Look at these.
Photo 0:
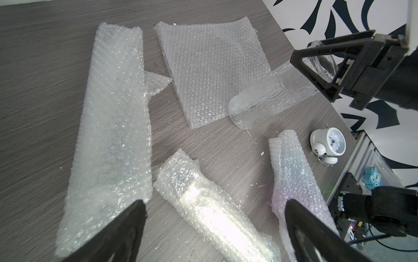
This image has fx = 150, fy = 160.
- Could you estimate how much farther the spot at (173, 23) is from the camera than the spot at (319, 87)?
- 7.4 inches.
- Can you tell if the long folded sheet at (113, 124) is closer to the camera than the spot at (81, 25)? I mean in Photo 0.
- Yes.
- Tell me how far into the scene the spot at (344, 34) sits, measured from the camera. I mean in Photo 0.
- 19.2 inches.
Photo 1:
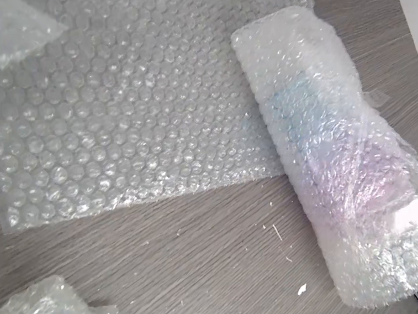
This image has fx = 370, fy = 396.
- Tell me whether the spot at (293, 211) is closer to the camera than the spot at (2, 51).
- No.
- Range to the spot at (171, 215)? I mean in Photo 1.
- 11.1 inches.
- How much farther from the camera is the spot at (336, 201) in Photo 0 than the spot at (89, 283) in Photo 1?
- 6.4 inches.
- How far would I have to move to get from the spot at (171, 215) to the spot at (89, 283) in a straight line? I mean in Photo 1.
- 2.8 inches.
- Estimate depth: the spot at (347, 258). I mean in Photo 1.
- 11.7 inches.
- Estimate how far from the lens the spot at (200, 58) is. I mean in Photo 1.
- 12.6 inches.
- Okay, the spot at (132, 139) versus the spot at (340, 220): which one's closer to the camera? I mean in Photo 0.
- The spot at (132, 139).
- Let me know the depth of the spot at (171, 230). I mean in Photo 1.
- 11.0 inches.
